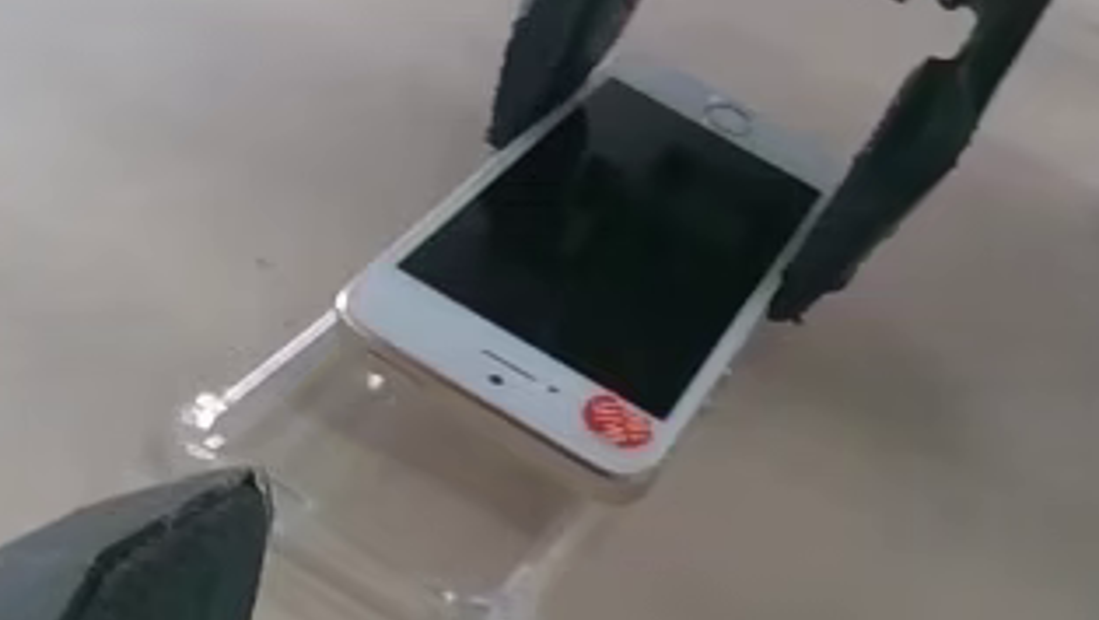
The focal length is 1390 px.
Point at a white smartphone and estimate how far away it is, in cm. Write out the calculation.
Pixel: (593, 281)
Edges: (473, 177), (748, 332)
Size in pixels = sqrt((748 - 473)^2 + (332 - 177)^2) = 316 px
Physical size: about 5.9 cm
Distance = focal length * physical size / size in pixels = 1390 * 5.9 / 316 = 26.0 cm
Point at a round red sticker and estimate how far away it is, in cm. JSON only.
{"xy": [607, 415], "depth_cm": 22.2}
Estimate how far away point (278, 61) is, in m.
0.299
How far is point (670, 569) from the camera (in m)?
0.224
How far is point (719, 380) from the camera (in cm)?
23.8
